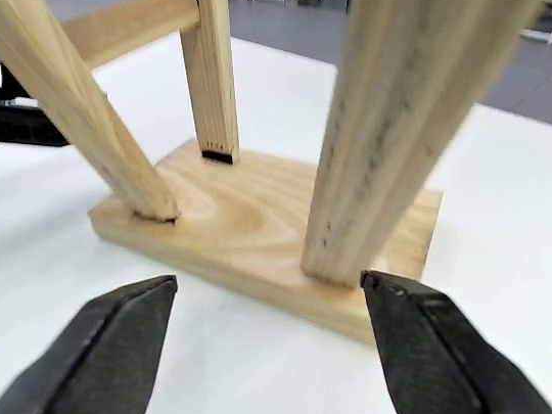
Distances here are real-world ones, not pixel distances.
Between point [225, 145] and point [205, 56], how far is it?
2.5 inches
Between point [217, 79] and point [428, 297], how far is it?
8.4 inches
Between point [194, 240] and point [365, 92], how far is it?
5.8 inches
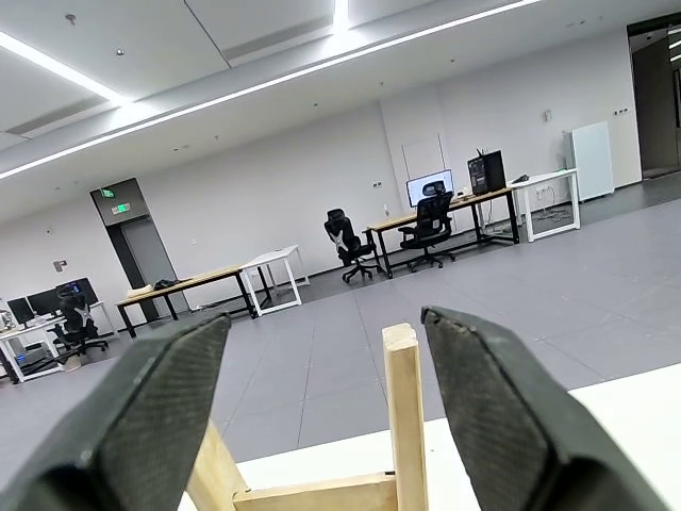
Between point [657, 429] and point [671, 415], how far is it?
1.0 inches
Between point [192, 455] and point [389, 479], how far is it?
7.0 inches
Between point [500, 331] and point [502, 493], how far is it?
1.3 inches
